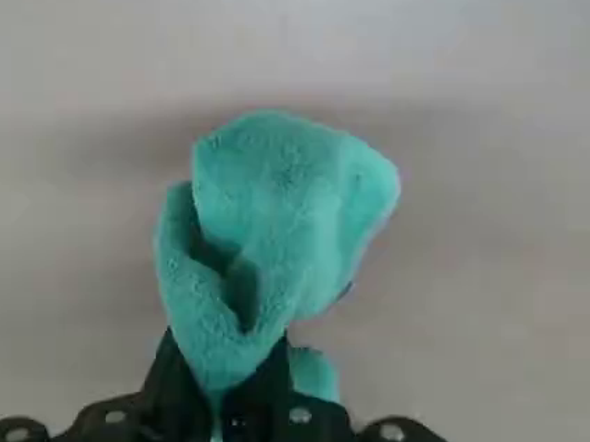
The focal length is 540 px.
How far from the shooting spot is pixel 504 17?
245 millimetres

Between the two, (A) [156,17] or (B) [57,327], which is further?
(B) [57,327]

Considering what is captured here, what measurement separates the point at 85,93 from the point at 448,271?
0.669 feet

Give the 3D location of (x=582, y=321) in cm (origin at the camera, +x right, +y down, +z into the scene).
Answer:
(15.1, 5.3, 29.6)

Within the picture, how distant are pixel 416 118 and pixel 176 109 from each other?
0.381 ft

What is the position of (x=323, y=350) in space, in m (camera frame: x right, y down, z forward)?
(0.015, 0.071, 0.300)

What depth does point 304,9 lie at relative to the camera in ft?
0.794

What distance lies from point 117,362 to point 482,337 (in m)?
0.200

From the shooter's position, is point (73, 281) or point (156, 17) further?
point (73, 281)

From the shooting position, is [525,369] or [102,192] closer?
[102,192]

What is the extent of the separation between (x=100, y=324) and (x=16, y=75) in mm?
138

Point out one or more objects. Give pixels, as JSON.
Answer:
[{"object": "green cloth", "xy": [277, 238]}]

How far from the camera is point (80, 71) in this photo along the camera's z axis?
0.818 feet

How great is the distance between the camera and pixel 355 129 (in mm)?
261

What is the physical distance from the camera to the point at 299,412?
0.348ft

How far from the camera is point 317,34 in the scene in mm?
246

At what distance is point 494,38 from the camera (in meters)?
0.248

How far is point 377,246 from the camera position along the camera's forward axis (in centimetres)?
28.1
